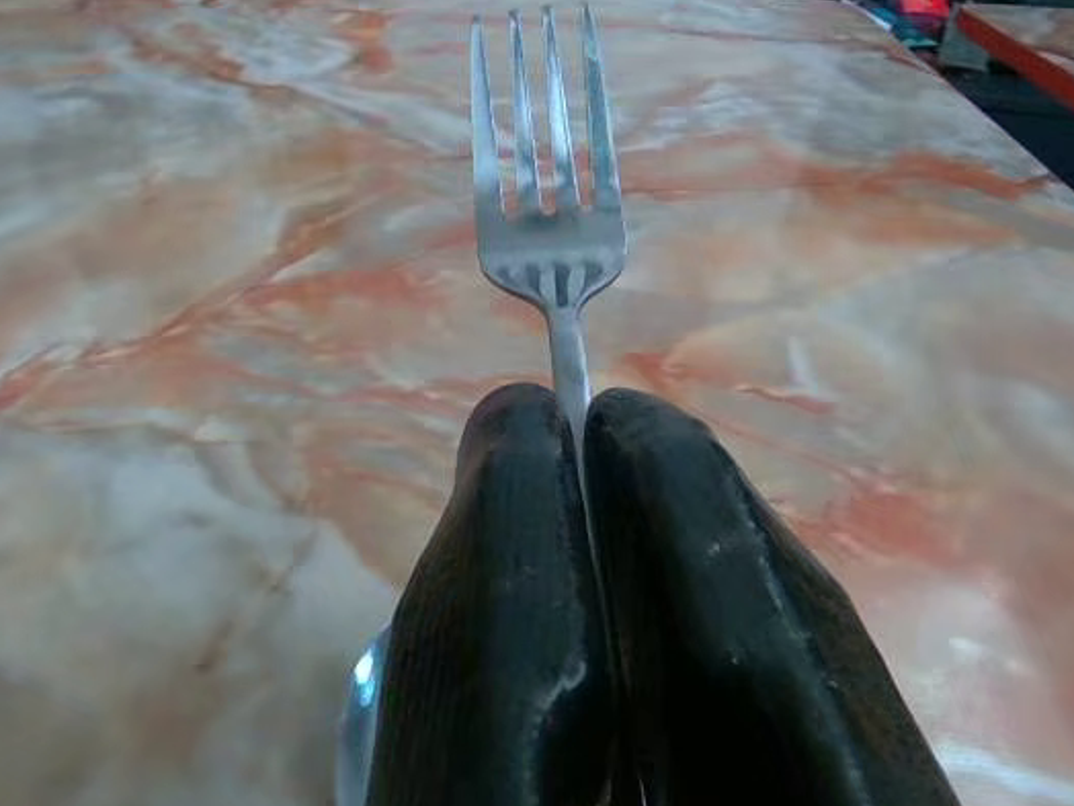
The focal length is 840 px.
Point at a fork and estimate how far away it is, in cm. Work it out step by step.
Location: (556, 257)
Opposite edges: (477, 248), (624, 230)
Span in pixels = √((624 − 477)² + (248 − 230)²) = 148 px
Real span ≈ 2.4 cm
Distance from the camera = focal length × real span ÷ span in pixels = 840 × 2.4 ÷ 148 = 13.6 cm
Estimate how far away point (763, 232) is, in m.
0.360
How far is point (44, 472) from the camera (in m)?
0.215
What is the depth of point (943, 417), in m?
0.263
